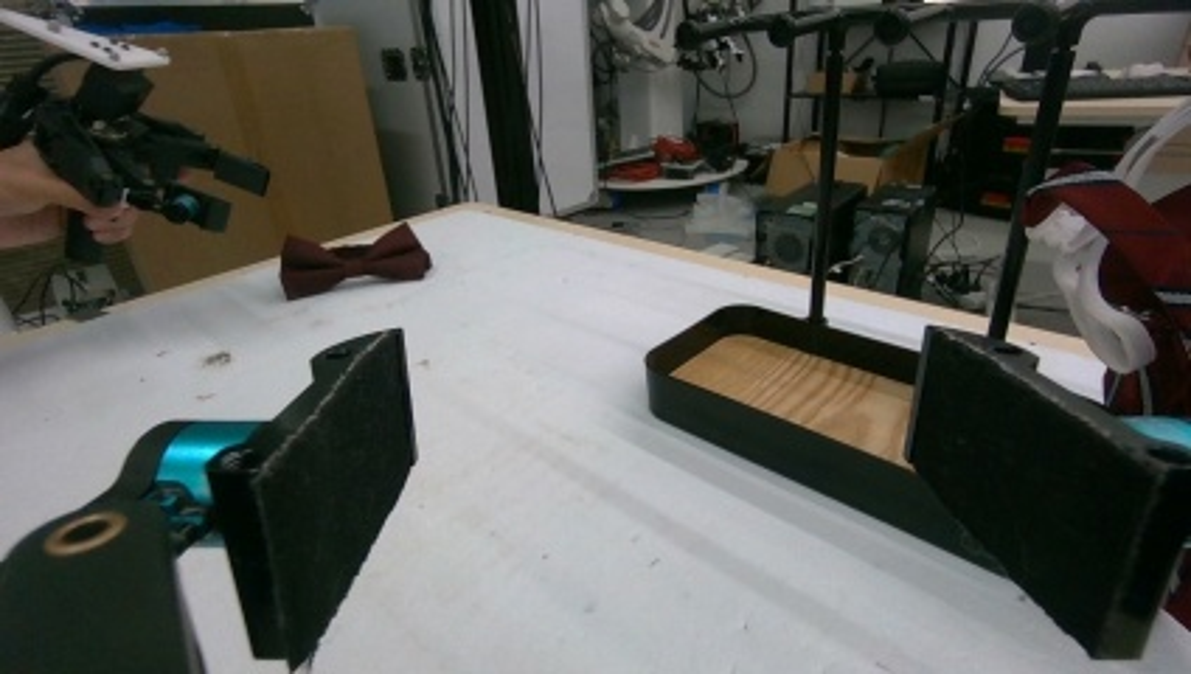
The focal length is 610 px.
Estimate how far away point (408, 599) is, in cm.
23.4
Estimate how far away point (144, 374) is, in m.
0.418
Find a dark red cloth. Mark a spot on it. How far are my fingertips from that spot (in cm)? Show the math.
Where the fingertips would meet: at (645, 382), depth ≈ 11.2 cm
Dark red cloth: at (394, 259), depth ≈ 53.7 cm
Ahead = object depth - fingertip depth = 53.7 - 11.2 = 42.5 cm
Right of the fingertips ≈ -18.7 cm
Down from the fingertips ≈ -7.6 cm
Straight-line distance = sqrt(ahead^2 + right^2 + down^2) = sqrt(42.5^2 + (-18.7)^2 + (-7.6)^2) = 47.0 cm
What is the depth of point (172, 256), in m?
1.723
